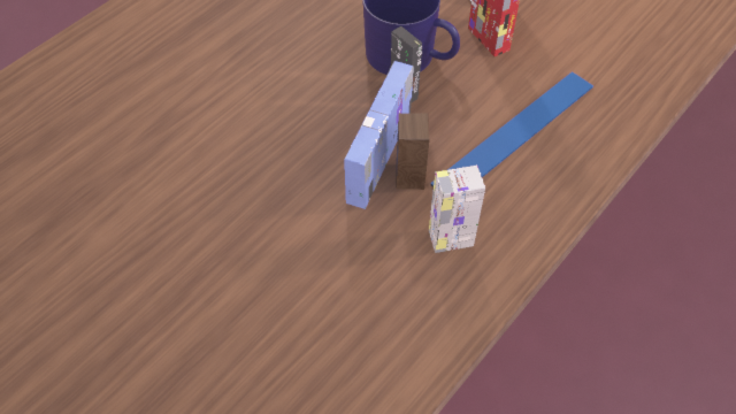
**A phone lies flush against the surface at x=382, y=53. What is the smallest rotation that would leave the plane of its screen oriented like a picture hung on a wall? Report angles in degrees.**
3

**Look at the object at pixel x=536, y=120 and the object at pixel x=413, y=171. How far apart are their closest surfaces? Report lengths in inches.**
0.3

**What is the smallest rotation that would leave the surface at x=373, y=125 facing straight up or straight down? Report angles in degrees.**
0

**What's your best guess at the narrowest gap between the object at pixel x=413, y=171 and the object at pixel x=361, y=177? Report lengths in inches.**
0.4

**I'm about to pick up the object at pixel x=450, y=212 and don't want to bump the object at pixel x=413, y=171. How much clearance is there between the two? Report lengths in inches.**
2.3

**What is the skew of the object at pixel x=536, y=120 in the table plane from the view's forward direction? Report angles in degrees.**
47

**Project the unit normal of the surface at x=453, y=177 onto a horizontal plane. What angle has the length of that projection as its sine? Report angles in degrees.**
0

